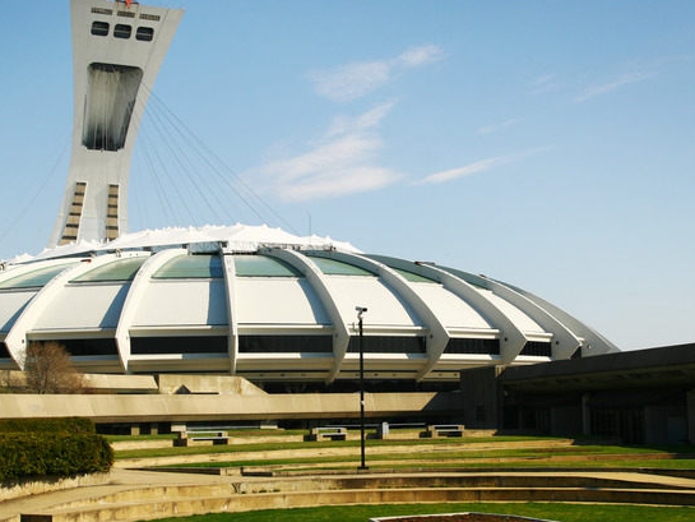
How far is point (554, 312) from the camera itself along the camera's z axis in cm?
6372

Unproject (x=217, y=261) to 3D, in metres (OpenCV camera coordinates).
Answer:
(-8.65, 0.00, 62.65)

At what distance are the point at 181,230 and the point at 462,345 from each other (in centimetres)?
2738

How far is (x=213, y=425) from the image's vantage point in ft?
150

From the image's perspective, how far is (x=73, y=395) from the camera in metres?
38.1

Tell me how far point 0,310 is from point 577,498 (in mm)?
40175

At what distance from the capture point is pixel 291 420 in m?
48.8

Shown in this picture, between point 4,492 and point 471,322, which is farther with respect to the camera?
point 471,322

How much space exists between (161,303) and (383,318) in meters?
12.7

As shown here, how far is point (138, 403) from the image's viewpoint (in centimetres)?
4123

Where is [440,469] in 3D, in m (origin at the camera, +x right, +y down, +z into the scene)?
(2.63, 5.88, 26.69)

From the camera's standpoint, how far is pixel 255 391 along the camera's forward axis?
4995 centimetres

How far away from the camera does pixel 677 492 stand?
2091 cm

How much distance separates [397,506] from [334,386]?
111 feet

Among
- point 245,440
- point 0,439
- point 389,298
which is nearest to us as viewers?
point 0,439

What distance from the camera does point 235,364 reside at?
51413mm

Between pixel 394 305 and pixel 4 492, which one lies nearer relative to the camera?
pixel 4 492

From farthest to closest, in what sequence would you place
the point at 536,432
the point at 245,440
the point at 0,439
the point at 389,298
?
the point at 389,298, the point at 536,432, the point at 245,440, the point at 0,439

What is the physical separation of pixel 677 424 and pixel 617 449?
299 inches

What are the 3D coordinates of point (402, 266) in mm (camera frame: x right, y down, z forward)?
(3794, 357, 65286)

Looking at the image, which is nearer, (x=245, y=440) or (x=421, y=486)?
(x=421, y=486)

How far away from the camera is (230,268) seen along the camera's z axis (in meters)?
57.3

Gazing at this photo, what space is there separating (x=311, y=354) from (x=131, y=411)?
14.1 metres
